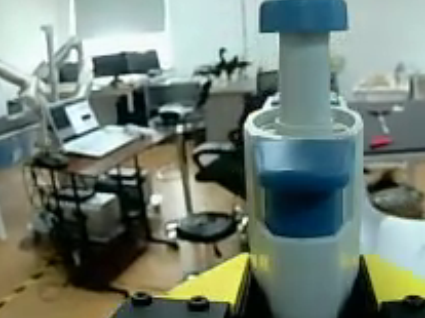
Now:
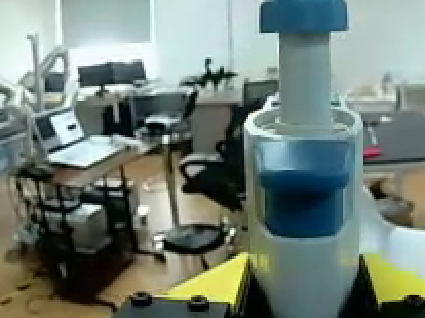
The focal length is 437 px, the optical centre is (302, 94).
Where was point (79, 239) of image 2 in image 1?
[92, 227]
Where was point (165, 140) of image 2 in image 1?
[178, 129]
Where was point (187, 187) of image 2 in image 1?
[201, 176]
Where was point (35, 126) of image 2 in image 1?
[50, 116]
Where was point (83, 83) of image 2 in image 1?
[97, 73]
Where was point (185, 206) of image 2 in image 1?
[199, 194]
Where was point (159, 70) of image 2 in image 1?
[173, 60]
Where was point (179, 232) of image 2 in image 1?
[192, 221]
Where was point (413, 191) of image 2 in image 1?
out of view
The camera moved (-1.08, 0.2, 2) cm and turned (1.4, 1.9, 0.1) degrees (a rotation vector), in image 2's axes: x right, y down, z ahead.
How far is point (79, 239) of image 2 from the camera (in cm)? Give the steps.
In image 1: (92, 227)
Lens distortion: too large to triangulate
Estimated depth ≈ 229.4 cm
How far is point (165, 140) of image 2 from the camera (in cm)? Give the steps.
In image 1: (178, 129)
Lens distortion: too large to triangulate
Estimated depth ≈ 248.0 cm
